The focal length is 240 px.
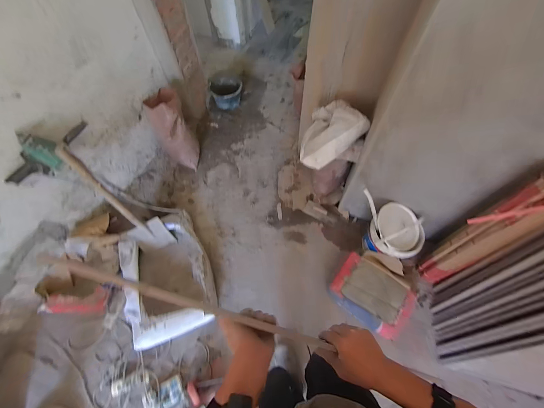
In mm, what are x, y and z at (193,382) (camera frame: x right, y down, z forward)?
(-350, 799, 1058)

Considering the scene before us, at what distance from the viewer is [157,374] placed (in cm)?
108.5

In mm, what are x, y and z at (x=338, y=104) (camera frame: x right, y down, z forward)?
(332, -493, 1174)

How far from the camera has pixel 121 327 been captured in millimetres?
1201

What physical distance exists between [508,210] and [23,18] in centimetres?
197.5

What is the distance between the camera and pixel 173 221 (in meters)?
1.388

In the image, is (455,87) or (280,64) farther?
(280,64)

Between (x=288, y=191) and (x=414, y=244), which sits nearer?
(x=414, y=244)

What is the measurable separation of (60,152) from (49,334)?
3.194 ft

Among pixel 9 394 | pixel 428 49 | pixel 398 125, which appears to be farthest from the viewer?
pixel 9 394

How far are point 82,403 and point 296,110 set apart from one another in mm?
2013

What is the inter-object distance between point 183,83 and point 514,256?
1956mm

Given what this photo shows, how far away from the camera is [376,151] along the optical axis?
104.2cm

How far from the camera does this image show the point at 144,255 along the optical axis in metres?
1.325

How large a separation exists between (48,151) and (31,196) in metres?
0.264

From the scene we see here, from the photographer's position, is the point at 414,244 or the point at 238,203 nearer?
the point at 414,244

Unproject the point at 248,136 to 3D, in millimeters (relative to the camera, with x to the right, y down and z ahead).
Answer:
(-178, -520, 1829)

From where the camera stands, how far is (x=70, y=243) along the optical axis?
1.217m

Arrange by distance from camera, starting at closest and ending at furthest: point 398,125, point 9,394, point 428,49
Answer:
point 428,49 < point 398,125 < point 9,394

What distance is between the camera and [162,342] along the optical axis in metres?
1.152

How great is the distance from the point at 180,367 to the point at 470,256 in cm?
142.1

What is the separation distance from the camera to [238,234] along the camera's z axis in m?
1.481

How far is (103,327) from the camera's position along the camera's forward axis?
1.188 meters
